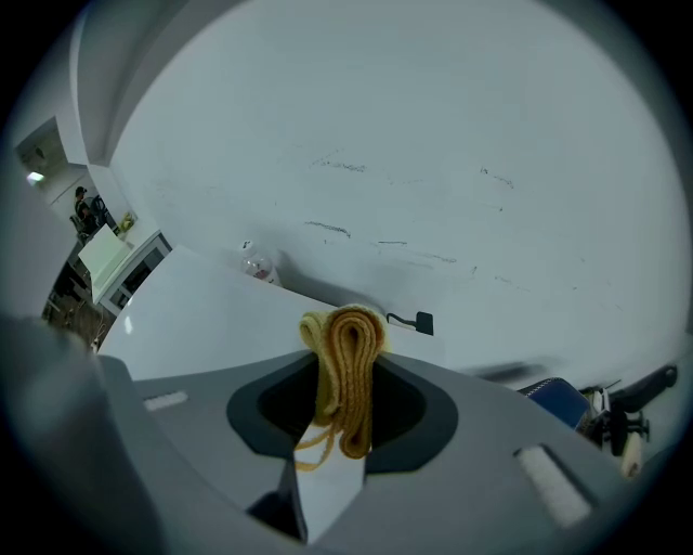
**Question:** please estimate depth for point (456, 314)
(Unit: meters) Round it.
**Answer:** 0.29

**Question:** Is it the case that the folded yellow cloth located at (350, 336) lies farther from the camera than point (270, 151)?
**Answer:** No

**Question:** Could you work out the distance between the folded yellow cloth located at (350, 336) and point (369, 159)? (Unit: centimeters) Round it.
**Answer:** 19

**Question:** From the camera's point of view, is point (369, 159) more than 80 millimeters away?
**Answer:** Yes

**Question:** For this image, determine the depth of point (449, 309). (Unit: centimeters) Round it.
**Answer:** 29

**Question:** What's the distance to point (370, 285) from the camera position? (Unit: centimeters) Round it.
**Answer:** 32

